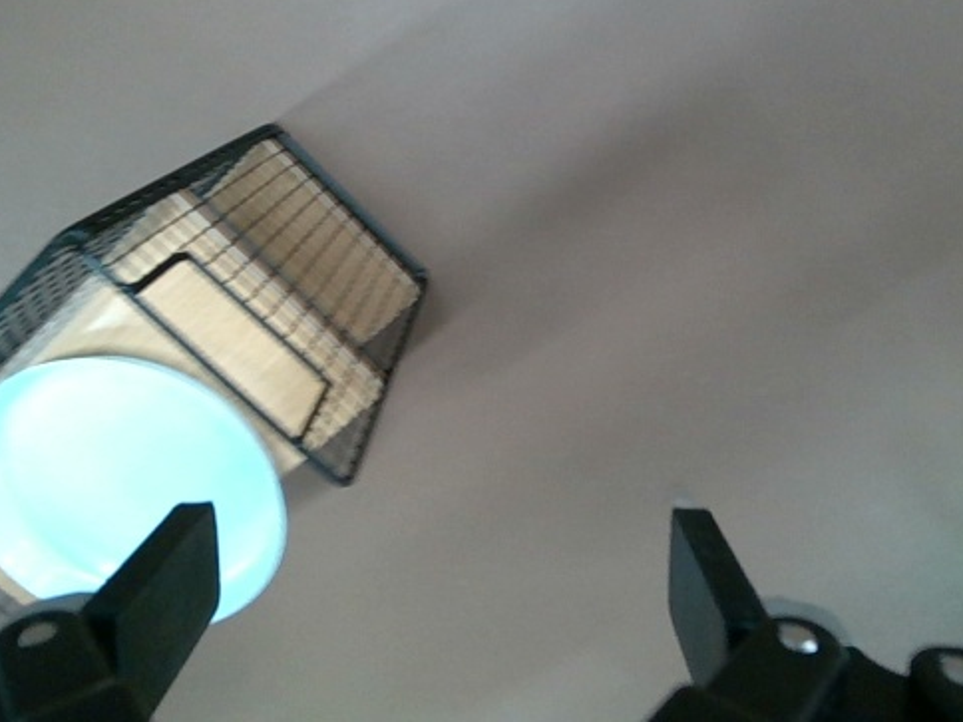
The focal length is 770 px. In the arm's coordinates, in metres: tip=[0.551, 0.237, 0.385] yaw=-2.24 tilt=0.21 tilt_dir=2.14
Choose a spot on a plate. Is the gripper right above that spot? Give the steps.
Plate: at (80, 452)
Where the gripper would land: (519, 157)
Offset right in the image ≈ -0.244 m
Offset up in the image ≈ -0.137 m
Image right, in the arm's axes = (cos(yaw), sin(yaw)) = (cos(-2.24), sin(-2.24)) = (-0.620, -0.784)
Image up, in the arm's axes = (-sin(yaw), cos(yaw)) = (0.784, -0.620)
Move = offset right * image right + offset up * image up = -0.244 * (-0.620, -0.784) + (-0.137) * (0.784, -0.620) = (0.044, 0.276) m
Target = tip + move = (0.551, 0.237) + (0.044, 0.276) = (0.595, 0.513) m
Length of the move = sqrt(0.044^2 + 0.276^2) = 0.279 m
Lined up (within 0.02 m)? 0.279 >= 0.02, so no
